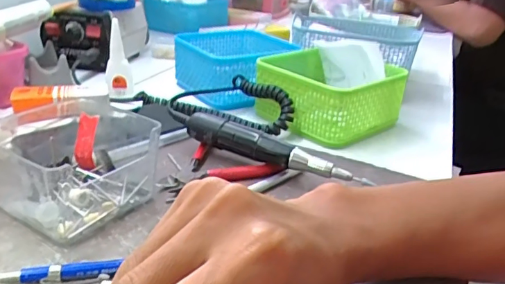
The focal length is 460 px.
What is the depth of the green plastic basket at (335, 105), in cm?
52.5
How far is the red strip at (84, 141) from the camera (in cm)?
36.3
